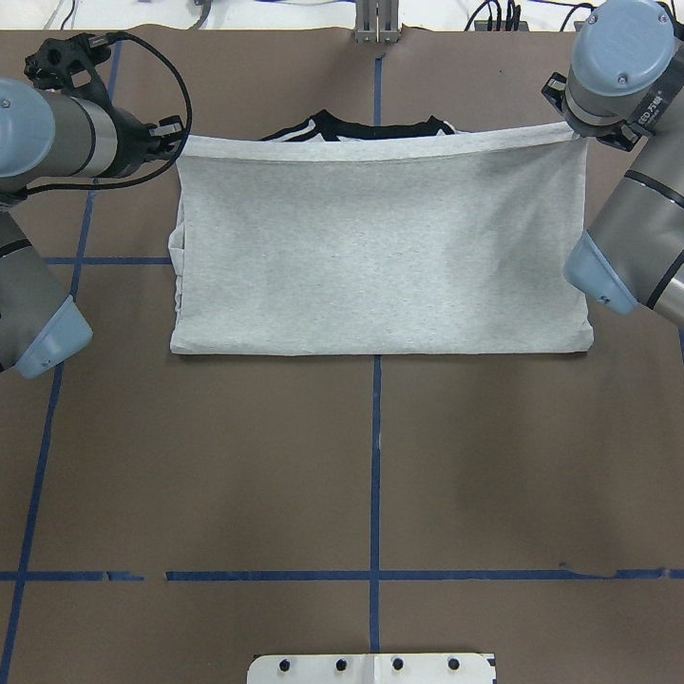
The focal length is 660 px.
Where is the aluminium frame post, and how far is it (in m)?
(376, 21), 0.991 m
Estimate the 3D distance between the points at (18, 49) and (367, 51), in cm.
53.3
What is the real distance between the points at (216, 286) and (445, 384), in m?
0.322
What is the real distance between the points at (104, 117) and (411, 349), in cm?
43.0
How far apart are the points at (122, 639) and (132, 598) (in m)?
0.043
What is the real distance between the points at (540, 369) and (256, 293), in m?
0.383
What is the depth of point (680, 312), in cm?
56.6
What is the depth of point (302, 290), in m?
0.871
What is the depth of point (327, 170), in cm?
89.7
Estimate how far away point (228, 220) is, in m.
0.896
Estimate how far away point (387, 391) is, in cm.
83.2
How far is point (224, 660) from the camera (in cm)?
72.5
